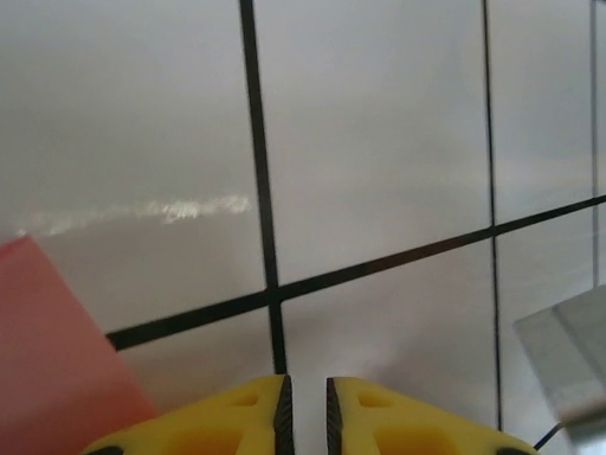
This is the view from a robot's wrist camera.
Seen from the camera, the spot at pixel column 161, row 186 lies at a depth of 9.1 cm.
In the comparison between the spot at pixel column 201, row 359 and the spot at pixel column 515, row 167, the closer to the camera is the spot at pixel column 201, row 359.
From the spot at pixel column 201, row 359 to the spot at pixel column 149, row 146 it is 4.5 cm.
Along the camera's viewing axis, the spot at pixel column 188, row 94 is 9.4 cm out.
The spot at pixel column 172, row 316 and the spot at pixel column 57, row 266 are 2.4 cm apart.
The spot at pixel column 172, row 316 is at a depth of 9.4 cm.
